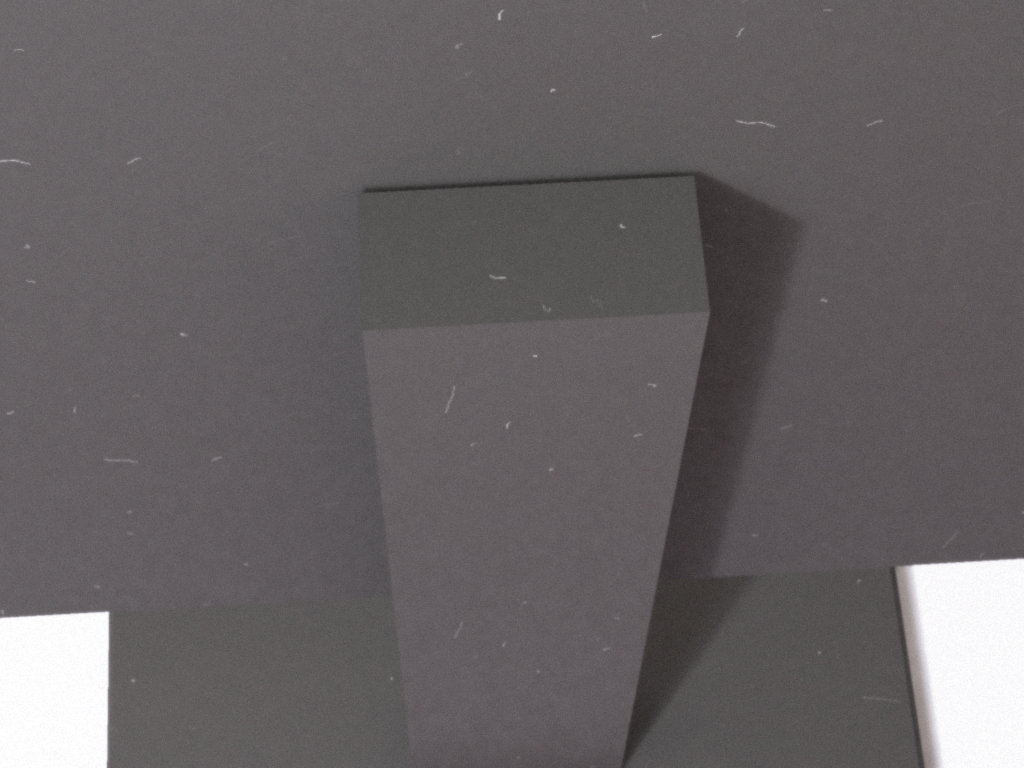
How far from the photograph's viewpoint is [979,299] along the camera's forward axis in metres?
0.413

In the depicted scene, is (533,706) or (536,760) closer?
(533,706)

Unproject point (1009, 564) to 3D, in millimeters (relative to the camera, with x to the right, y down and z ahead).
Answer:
(142, 51, 633)

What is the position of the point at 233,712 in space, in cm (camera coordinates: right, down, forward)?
(-7.5, 8.9, 60.2)

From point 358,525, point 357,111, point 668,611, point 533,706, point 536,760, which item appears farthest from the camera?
point 668,611

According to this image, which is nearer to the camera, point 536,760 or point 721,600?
point 536,760

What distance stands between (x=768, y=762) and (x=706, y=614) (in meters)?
0.045

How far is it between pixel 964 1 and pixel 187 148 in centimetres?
12.1

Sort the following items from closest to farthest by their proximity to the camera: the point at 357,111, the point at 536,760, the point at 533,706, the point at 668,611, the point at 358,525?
the point at 357,111 < the point at 358,525 < the point at 533,706 < the point at 536,760 < the point at 668,611

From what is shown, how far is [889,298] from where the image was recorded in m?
0.410

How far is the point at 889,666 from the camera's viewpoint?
0.609m

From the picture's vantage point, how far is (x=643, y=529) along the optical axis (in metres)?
0.435

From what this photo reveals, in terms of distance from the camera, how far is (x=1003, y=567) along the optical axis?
0.633m

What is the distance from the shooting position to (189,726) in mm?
600

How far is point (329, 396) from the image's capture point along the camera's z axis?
43.3cm

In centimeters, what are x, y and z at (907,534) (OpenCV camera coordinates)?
(9.3, 3.5, 52.1)

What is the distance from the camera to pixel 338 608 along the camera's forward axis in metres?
0.615

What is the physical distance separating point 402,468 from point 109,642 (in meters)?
0.237

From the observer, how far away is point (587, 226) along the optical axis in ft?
1.175

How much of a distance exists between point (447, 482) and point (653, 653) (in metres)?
0.217

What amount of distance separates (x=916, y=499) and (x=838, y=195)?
14.4 cm
